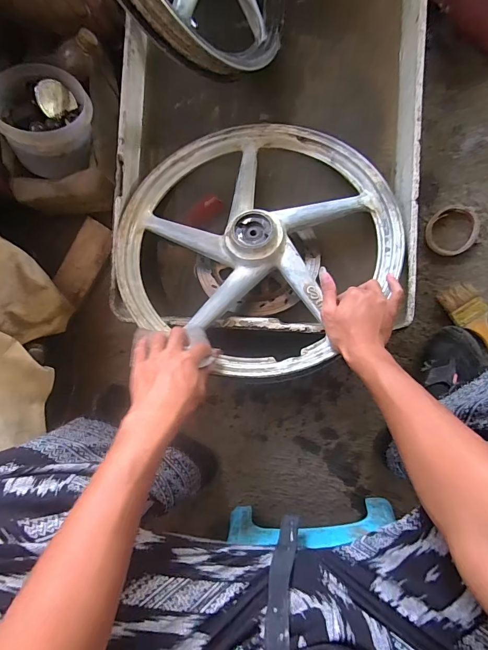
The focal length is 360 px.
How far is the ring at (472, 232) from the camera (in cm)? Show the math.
Endpoints: (424, 230), (480, 230)
Physical span ≈ 9.7 cm
Apparent span = 480 - 424 = 56 px
Distance from the camera = focal length * physical span / apparent span = 360 * 9.7 / 56 = 62.4 cm
